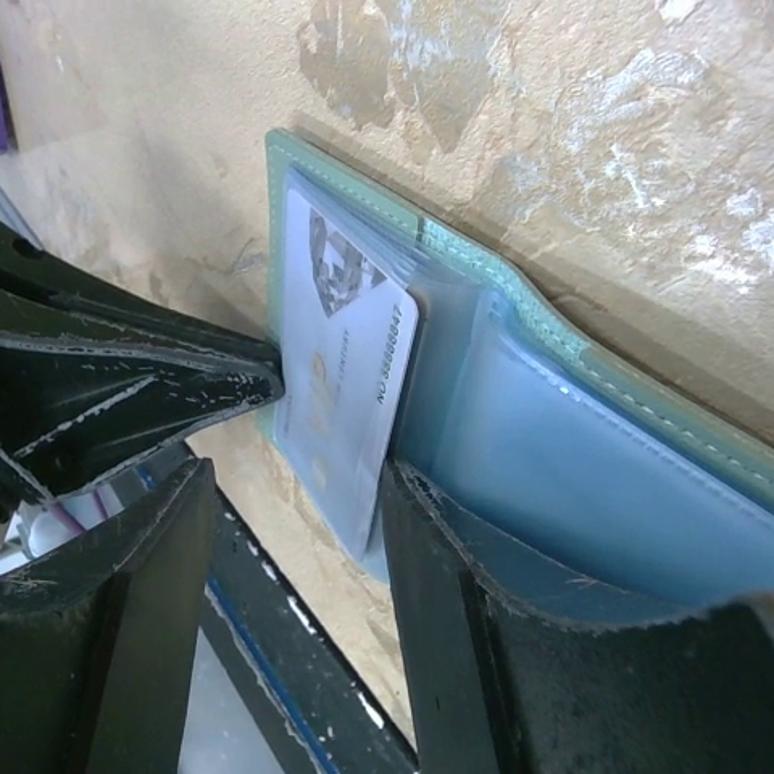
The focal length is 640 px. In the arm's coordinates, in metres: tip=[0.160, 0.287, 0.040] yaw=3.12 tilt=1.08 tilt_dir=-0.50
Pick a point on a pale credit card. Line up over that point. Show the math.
Pale credit card: at (349, 318)
Going straight down, the gripper lands at: (356, 452)
Gap right in the image ≈ -0.002 m
Gap up in the image ≈ 0.034 m
Image right, in the arm's axes = (cos(yaw), sin(yaw)) = (cos(3.12), sin(3.12)) = (-1.000, 0.022)
Image up, in the arm's axes = (-sin(yaw), cos(yaw)) = (-0.022, -1.000)
Move = gap right · image right + gap up · image up = -0.002 · (-1.000, 0.022) + 0.034 · (-0.022, -1.000) = (0.001, -0.034) m
Target = tip + move = (0.160, 0.287) + (0.001, -0.034) = (0.161, 0.253) m
Length of the move = √(0.001² + (-0.034)²) = 0.034 m
Lined up already (within 0.02 m)? 0.034 ≥ 0.02, so no
